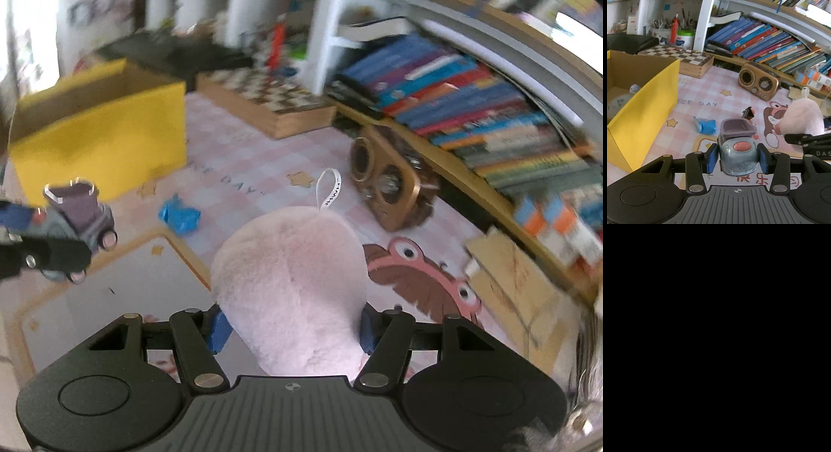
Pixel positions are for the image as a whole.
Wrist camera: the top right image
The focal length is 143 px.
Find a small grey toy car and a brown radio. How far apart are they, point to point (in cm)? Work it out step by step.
Small grey toy car: pixel (737, 152), depth ~ 12.3 cm
Brown radio: pixel (758, 84), depth ~ 44.8 cm
Gap across the image ~ 13.9 cm
Depth gap = 44.8 - 12.3 = 32.5 cm
Straight-line distance = sqrt(gap across the image**2 + depth gap**2) = sqrt(13.9**2 + 32.5**2) = 35.3 cm
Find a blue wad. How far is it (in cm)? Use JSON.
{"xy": [706, 126], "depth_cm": 28.2}
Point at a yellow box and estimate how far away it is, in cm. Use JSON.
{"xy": [648, 102], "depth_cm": 18.9}
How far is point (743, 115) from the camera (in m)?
0.336
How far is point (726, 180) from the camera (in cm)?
22.5
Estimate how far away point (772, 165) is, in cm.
9.5
